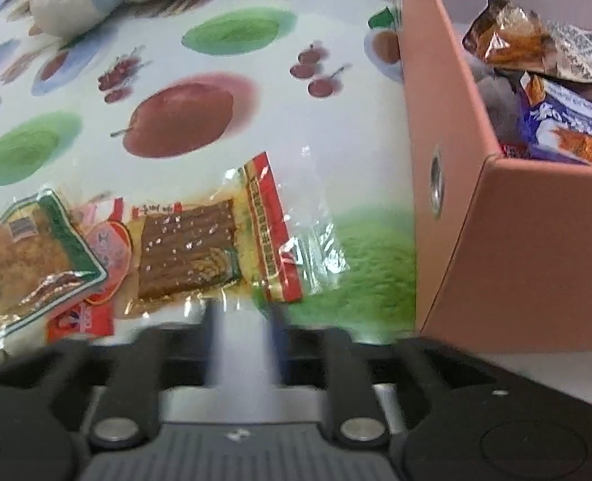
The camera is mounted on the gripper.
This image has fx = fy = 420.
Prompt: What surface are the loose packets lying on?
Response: A white tablecloth with a fruit-and-leaf print

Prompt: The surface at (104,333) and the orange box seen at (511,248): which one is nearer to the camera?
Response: orange box seen at (511,248)

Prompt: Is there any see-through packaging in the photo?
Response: Yes, some of the snack packets have clear plastic.

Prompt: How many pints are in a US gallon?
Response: 8 pints

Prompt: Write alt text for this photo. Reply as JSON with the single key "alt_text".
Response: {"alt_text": "A black gripper in front of packaged snacks on a fruit-patterned tablecloth, beside a salmon-pink box holding more packets."}

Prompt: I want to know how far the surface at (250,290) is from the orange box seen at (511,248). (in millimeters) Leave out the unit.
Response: 131

